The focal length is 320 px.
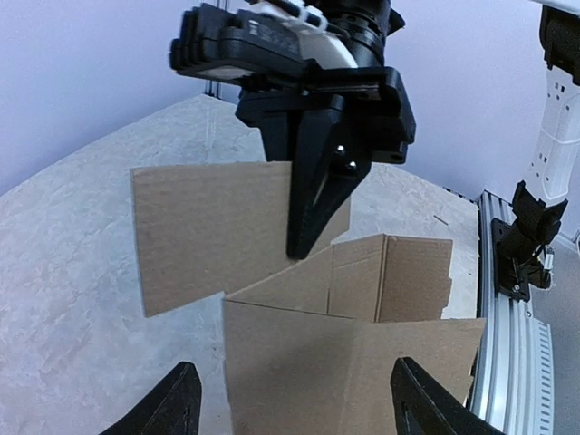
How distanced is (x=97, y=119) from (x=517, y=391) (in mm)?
808

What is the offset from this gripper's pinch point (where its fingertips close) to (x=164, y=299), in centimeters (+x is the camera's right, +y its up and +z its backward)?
(-5.0, 1.9, -2.0)

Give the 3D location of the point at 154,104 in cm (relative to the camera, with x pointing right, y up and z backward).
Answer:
(-31.1, 25.8, -65.4)

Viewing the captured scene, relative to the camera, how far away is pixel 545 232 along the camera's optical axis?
1.232ft

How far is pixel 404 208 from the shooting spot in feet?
1.73

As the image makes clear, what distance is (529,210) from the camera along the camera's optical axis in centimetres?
38.4

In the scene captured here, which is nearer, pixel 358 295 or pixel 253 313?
pixel 253 313

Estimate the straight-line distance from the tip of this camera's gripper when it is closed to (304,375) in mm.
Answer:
47

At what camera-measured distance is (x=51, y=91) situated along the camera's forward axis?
40.3 centimetres

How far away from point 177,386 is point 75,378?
25.2 centimetres

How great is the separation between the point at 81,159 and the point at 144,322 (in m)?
0.36

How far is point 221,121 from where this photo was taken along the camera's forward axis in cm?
64.8

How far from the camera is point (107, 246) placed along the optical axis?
1.163ft

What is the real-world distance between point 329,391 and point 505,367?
0.33m

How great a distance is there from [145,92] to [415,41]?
0.57 meters

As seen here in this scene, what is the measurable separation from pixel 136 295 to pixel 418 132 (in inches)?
24.46

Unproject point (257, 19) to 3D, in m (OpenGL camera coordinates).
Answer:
(-0.013, 0.076, -0.106)

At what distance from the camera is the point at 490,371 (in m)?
0.31

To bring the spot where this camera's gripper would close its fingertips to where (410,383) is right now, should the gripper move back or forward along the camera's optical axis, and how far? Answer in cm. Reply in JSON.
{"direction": "back", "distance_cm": 1.7}

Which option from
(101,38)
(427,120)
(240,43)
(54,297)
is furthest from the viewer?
(427,120)

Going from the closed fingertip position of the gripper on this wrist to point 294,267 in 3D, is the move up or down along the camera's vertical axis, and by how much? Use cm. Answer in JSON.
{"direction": "up", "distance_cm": 2.2}

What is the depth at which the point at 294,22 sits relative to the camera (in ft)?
0.38

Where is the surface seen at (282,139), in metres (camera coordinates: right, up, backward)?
(-0.005, 0.042, -0.168)

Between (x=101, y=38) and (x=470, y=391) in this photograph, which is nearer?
(x=470, y=391)

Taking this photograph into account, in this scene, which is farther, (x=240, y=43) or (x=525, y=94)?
(x=525, y=94)

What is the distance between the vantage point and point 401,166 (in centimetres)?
69.4

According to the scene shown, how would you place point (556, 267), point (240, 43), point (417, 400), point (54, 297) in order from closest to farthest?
point (417, 400)
point (240, 43)
point (54, 297)
point (556, 267)
